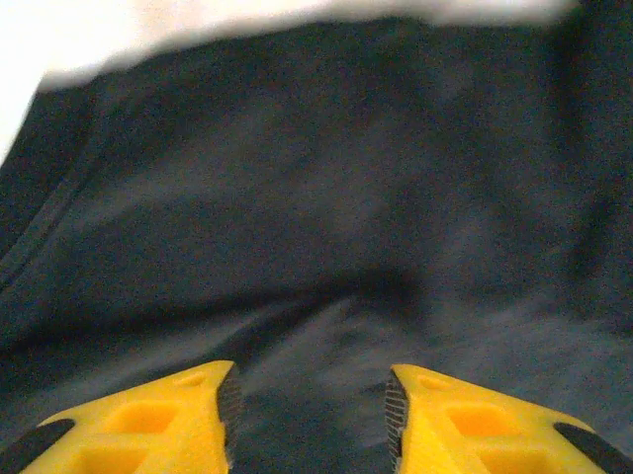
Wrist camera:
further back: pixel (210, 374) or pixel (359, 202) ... pixel (359, 202)
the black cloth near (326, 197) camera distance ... 16 cm
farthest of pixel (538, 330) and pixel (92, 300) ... pixel (538, 330)
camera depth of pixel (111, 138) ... 14 cm
